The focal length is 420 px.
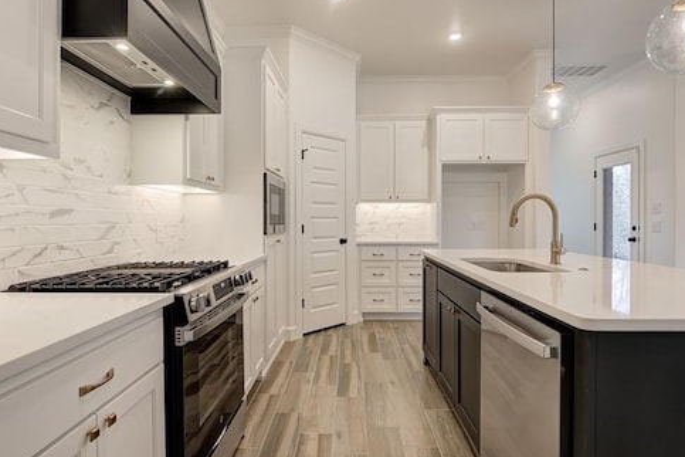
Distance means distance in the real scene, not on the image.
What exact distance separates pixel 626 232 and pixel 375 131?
375cm

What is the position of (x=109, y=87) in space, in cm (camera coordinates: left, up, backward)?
(120, 73, -212)

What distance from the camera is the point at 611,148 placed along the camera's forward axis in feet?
19.4

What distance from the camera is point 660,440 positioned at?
113 cm

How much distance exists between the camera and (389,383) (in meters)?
3.05

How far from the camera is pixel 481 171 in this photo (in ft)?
18.3

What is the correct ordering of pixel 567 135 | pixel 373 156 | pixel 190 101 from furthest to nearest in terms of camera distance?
pixel 567 135 → pixel 373 156 → pixel 190 101

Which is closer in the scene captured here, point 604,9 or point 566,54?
point 604,9

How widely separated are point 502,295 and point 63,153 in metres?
1.98

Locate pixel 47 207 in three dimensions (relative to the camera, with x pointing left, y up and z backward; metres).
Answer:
(1.23, 0.09, -1.73)

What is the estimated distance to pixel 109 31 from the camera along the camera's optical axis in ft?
4.45

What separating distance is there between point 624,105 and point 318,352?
17.1 feet

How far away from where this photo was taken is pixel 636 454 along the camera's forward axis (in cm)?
113

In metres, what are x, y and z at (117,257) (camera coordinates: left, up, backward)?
(1.21, -0.15, -2.24)

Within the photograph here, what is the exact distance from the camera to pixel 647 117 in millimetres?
5195

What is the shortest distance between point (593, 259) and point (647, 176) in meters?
3.49

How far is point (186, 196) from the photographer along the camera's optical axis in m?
3.03

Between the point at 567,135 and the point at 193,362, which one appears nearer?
the point at 193,362

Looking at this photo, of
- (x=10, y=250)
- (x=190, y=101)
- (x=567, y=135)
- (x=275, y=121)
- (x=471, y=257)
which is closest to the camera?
(x=10, y=250)

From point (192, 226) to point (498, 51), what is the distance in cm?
393

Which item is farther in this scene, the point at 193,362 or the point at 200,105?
the point at 200,105

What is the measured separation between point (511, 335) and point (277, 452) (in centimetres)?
139

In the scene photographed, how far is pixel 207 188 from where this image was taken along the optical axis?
2.71 meters
